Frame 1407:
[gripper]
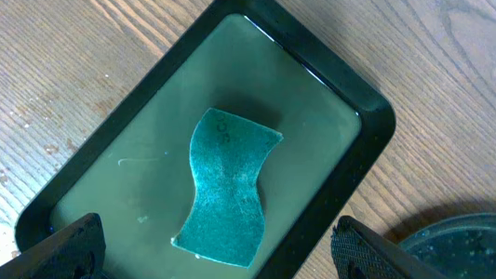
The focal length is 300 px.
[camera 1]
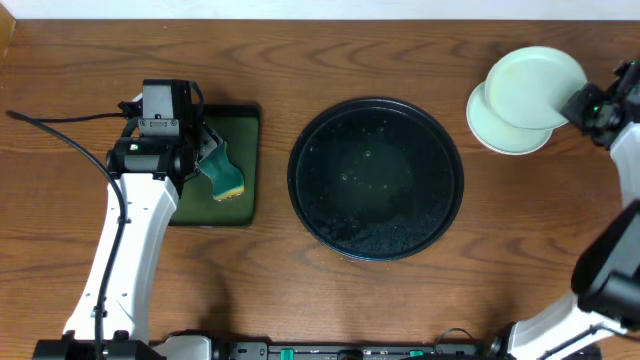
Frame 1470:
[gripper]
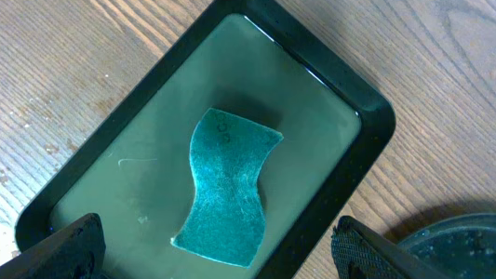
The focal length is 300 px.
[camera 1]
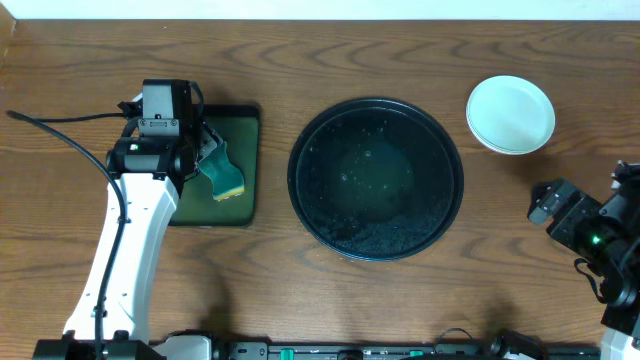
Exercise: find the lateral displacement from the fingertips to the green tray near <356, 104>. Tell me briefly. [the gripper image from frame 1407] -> Estimate: 5.2 inches right.
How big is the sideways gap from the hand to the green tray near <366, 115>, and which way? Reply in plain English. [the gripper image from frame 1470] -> 5.5 inches right to line up with the green tray near <366, 115>.
